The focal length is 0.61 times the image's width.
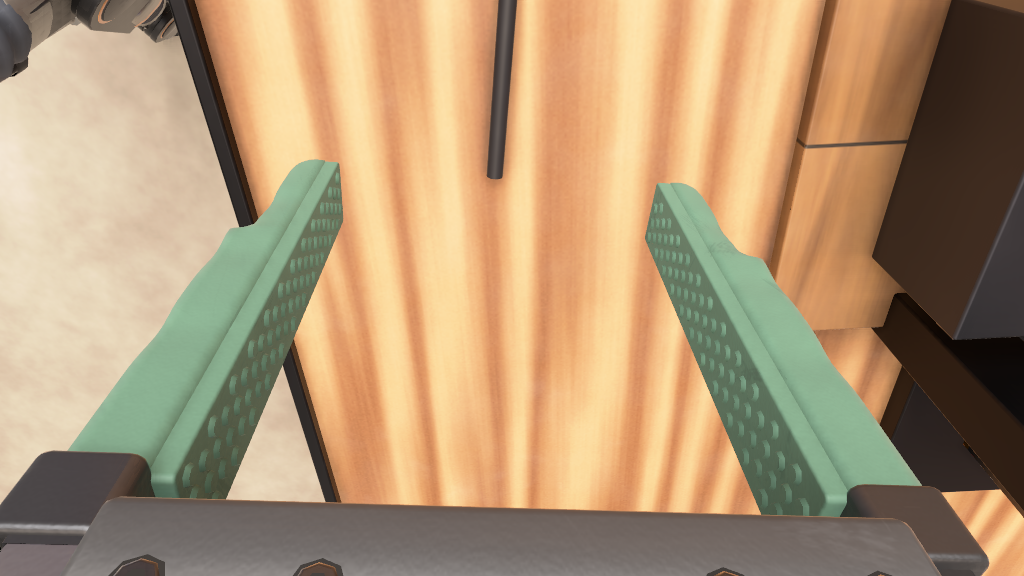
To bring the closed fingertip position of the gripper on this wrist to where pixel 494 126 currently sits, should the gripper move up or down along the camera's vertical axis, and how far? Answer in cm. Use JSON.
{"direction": "up", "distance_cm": 7.1}

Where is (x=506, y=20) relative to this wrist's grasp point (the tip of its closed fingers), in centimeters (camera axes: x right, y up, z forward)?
(0.1, 11.9, 17.1)

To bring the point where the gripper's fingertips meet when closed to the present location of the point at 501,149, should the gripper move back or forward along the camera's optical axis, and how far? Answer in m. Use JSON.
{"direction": "forward", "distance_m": 0.211}

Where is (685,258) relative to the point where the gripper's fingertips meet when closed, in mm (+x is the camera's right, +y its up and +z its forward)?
(41, -16, -29)

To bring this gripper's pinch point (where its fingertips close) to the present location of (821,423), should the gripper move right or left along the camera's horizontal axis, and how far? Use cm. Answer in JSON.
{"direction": "right", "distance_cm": 4.8}

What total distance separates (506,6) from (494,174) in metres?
0.10

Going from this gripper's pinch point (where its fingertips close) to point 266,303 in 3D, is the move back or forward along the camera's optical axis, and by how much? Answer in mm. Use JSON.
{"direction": "back", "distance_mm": 59}

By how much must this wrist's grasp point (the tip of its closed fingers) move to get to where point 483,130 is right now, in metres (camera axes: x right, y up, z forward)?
(-0.014, 0.072, 0.214)

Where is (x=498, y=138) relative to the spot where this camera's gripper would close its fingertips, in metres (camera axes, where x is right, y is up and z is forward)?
(-0.004, 0.065, 0.206)

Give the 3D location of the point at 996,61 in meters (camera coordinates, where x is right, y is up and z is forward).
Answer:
(0.232, 0.109, 0.305)

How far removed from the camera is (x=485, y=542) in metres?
0.06

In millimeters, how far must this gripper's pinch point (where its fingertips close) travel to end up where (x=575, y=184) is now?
242

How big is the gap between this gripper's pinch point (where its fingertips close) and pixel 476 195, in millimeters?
240

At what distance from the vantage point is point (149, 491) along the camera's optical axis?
7.6cm

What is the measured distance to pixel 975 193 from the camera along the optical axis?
323 mm

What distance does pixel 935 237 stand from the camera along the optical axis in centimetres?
35.5

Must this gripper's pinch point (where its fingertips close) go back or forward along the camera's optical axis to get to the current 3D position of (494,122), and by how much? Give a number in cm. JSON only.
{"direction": "forward", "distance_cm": 20.2}

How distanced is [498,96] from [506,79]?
0.034ft

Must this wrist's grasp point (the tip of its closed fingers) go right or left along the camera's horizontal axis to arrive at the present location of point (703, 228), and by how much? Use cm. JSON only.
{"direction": "right", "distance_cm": 4.7}
